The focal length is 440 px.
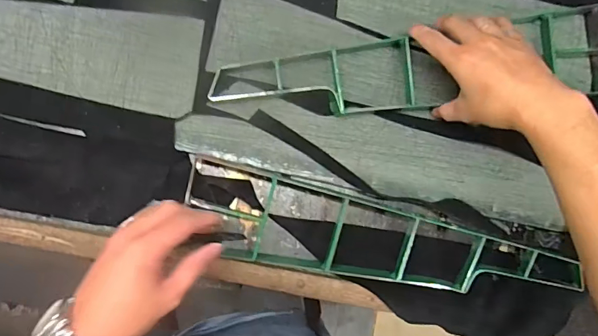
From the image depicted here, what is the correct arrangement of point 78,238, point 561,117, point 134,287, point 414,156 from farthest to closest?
point 414,156 → point 78,238 → point 561,117 → point 134,287

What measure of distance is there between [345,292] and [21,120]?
426 mm

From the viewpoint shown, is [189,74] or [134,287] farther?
[189,74]

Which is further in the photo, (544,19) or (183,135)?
(544,19)

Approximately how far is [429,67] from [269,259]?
31.3 cm

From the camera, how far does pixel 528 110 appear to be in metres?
0.421

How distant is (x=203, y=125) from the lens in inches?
19.96

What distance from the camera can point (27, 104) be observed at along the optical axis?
0.477m

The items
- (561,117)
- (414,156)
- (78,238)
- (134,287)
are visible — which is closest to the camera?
(134,287)

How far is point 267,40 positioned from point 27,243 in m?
0.358

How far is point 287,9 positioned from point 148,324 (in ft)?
1.251

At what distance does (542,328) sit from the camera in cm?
61.0

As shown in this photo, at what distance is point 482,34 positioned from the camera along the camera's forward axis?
1.568 ft

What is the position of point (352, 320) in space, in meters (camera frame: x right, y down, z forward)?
(0.171, 0.498, 1.423)

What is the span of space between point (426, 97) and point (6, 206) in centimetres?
51.8

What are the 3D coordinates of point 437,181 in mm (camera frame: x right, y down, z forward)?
(172, 18, 560)

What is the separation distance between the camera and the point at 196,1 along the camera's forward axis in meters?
0.519

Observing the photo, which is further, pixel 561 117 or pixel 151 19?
pixel 151 19

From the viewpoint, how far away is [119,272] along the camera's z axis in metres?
0.339

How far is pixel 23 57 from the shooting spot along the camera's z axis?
0.478 m

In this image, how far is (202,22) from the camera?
0.518 metres

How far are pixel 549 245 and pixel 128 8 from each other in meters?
0.598

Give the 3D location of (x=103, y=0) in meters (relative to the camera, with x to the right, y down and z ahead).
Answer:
(-0.226, -0.192, 0.501)
